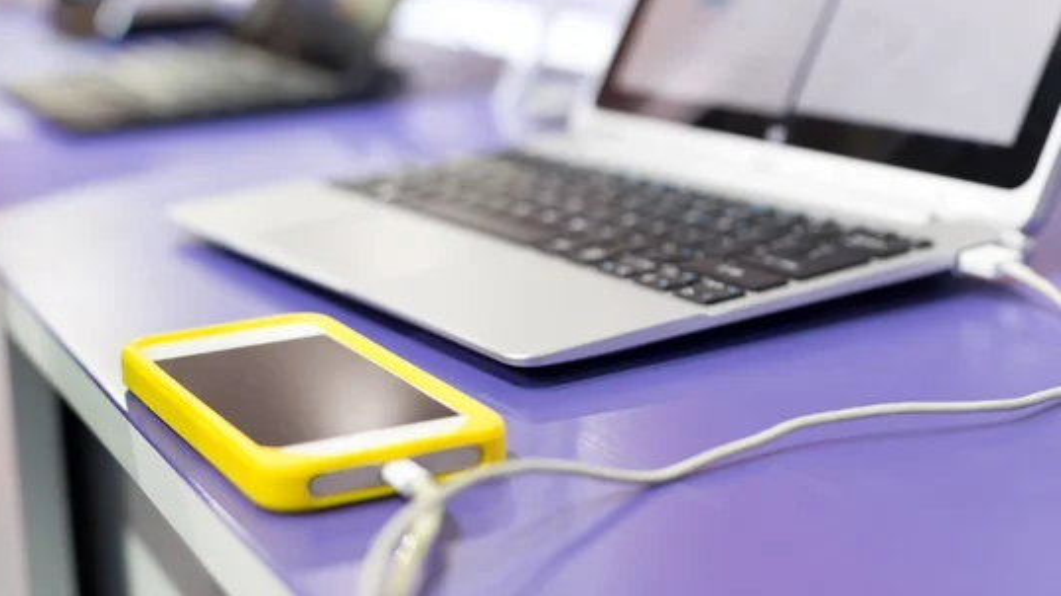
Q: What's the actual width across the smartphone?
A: approx. 2.0 in
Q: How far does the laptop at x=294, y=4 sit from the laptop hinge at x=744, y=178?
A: approx. 17.1 in
